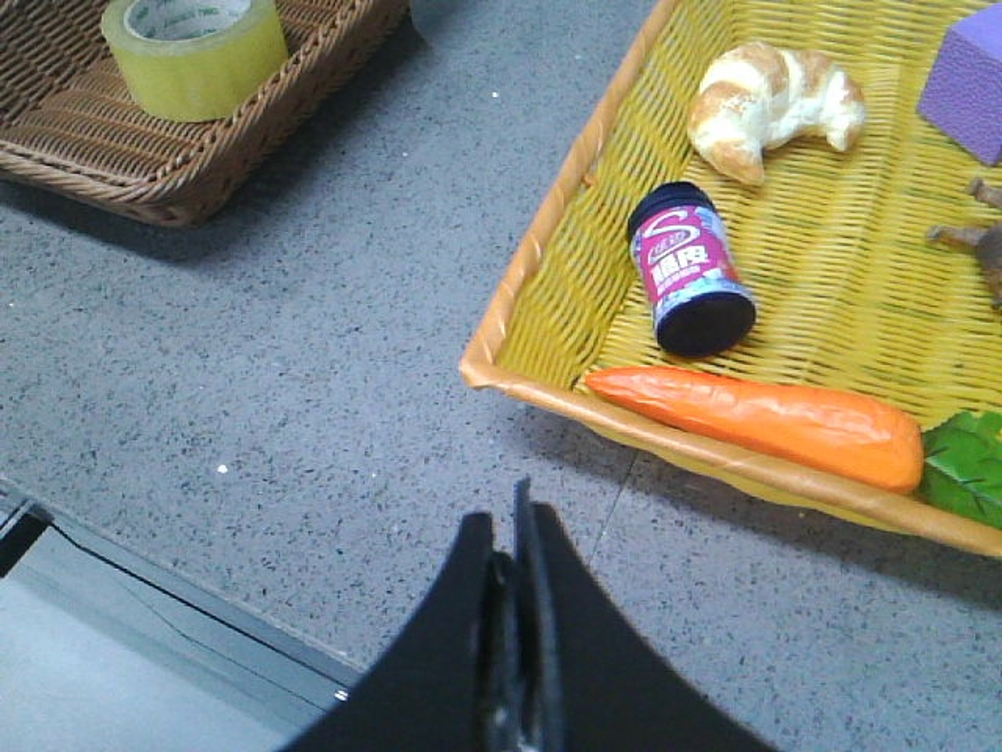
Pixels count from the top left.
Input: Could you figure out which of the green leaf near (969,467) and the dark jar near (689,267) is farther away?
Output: The dark jar
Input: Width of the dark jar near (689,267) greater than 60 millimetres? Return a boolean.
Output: False
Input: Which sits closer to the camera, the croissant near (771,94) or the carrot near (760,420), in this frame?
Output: The carrot
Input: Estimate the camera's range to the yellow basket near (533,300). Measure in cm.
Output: 35.2 centimetres
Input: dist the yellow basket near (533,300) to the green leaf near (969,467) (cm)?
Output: 18.8 centimetres
